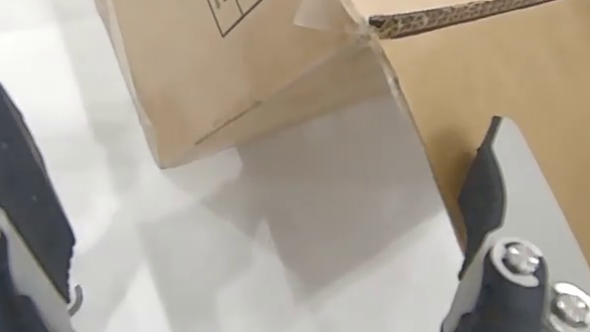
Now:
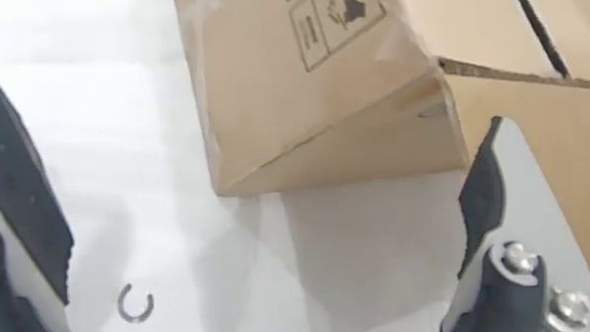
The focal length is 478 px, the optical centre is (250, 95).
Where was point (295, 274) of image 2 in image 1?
[250, 236]
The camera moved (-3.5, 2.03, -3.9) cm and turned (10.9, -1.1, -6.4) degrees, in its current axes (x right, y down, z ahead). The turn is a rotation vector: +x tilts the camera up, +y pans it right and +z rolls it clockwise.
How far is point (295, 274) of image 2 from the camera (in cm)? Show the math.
Match in image 1: (250, 236)
Lens distortion: small
With the camera's turn undone = (250, 236) rotated by (-10.9, 1.1, 6.4) degrees = (237, 341)
Parallax in y = 341 - 274 = 67 px
Pixels from centre = 341 - 95 = 246 px
Depth = (focal length × move down - pixels from centre × move ahead) / parallax = (478 × 2.03 - 246 × (-3.9)) / 67 = (970.34 - (-959.4)) / 67 = 1929.74 / 67 = 28.8 cm
